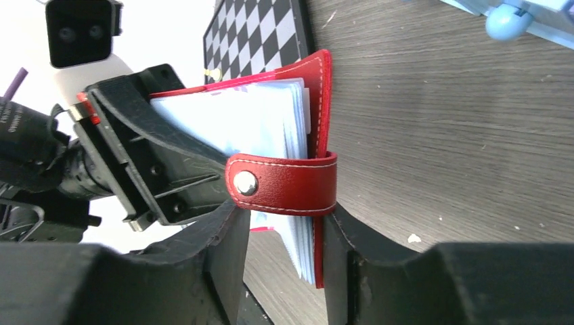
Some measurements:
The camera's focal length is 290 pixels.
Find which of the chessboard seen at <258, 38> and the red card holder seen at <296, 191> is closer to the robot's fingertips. the red card holder
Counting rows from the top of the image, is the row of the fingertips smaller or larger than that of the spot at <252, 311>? smaller
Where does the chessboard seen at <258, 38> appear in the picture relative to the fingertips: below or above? above
